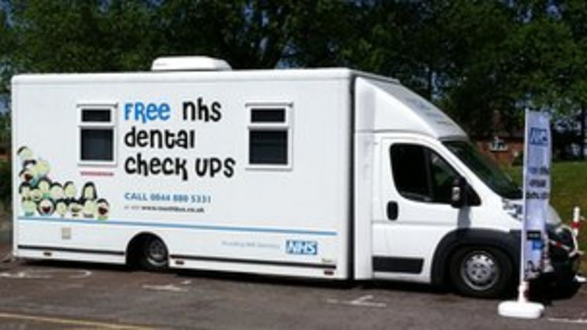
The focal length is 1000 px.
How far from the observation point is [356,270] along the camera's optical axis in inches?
479

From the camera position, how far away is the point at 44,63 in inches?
1152

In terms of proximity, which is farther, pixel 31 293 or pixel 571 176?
pixel 571 176

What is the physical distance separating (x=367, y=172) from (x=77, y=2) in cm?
1909

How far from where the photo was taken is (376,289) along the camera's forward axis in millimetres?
12414

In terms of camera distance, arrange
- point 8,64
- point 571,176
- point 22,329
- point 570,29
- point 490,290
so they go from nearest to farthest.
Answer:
point 22,329 → point 490,290 → point 571,176 → point 8,64 → point 570,29

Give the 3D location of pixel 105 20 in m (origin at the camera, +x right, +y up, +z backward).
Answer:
(-5.42, 4.18, -28.86)

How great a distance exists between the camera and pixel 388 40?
2947 centimetres

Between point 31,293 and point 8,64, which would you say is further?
point 8,64

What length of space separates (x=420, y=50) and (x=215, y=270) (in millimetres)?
19615

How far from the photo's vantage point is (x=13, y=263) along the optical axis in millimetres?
14797

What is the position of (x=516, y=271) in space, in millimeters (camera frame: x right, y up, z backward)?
(2532, -1206, -11336)

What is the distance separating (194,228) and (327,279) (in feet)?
6.20

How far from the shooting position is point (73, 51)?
92.7 ft

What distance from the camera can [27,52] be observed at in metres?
31.5

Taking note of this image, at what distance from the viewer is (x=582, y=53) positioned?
54.7 metres

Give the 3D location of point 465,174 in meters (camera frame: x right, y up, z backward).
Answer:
(2.03, -0.11, -11.76)

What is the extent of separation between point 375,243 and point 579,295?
2.50 metres

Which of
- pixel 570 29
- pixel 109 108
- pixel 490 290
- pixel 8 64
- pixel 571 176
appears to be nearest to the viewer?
pixel 490 290

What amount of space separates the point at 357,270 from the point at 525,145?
2.71 meters

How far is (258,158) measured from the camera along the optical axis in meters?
12.7

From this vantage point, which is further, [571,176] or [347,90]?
[571,176]

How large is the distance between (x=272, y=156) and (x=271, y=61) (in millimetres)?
18877
